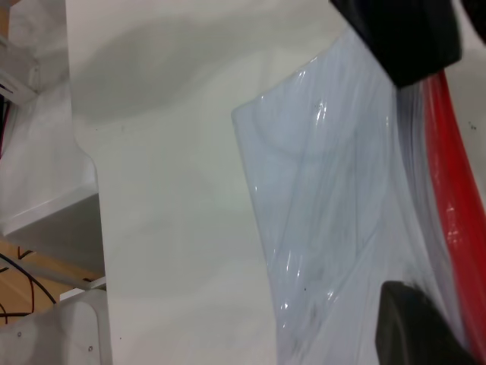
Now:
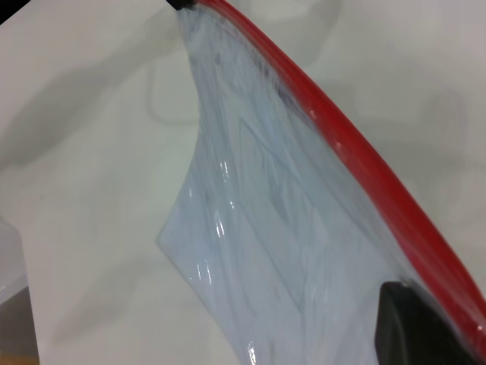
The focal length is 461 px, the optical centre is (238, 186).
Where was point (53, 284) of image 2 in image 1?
[131, 233]
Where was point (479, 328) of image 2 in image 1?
on the gripper
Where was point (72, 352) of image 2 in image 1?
[147, 315]
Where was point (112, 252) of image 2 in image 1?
[201, 212]
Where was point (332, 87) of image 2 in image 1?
out of view
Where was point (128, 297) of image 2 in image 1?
[216, 270]
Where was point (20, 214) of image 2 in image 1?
[99, 143]
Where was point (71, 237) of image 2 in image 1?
[155, 184]
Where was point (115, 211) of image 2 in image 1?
[208, 165]
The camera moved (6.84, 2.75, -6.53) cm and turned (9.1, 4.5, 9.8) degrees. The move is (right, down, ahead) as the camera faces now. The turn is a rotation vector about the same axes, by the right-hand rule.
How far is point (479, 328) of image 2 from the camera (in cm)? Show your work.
In image 1: it moves with the camera, so can't triangulate
Depth: about 10.6 cm
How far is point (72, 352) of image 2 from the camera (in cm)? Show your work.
In image 1: (147, 315)
Lens distortion: small
Without the rotation = (147, 315) rotated by (-9.1, -4.5, -9.8) degrees = (134, 420)
Shift in y = 420 - 352 = 68 px
Pixels from centre = 420 - 186 = 234 px
Depth = (focal length * move down - pixels from centre * move ahead) / shift = (461 * 2.75 - 234 * (-6.53)) / 68 = (1267.75 - (-1528.02)) / 68 = 2795.77 / 68 = 41.1 cm
